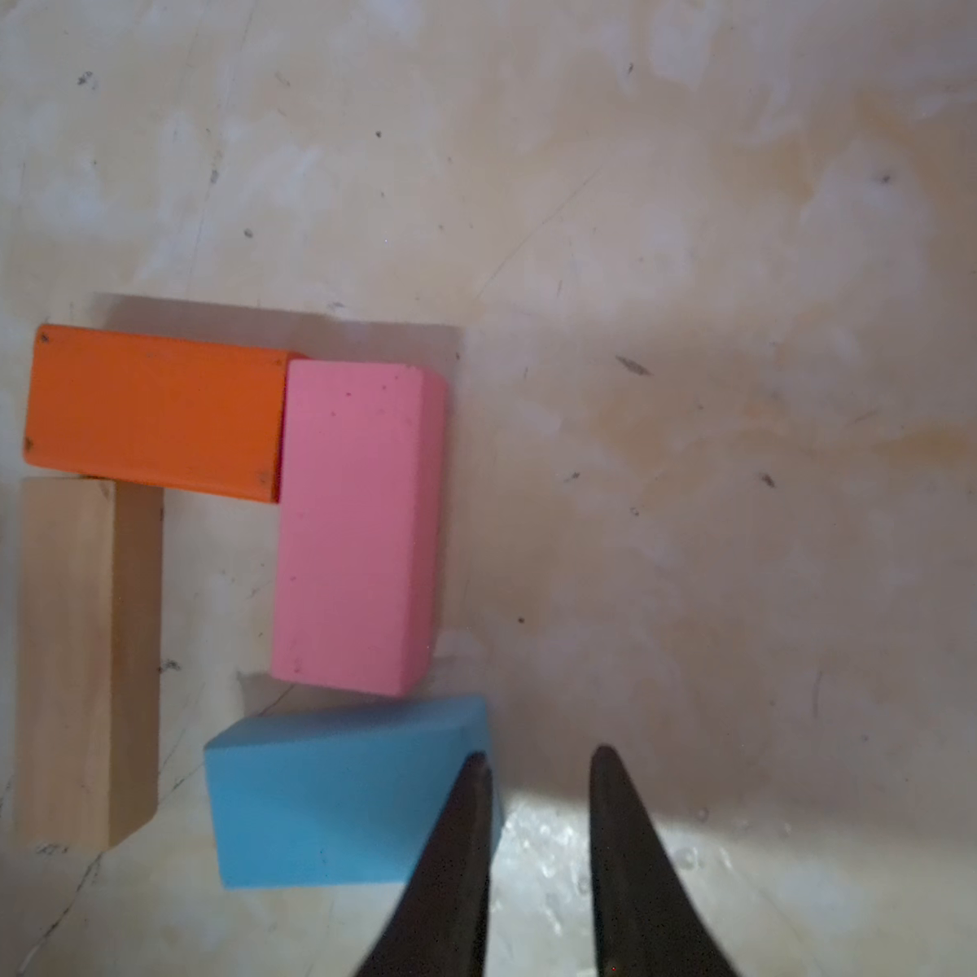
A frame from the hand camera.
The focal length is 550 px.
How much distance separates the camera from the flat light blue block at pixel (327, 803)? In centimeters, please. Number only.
11.0
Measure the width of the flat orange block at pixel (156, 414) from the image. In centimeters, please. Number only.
2.9
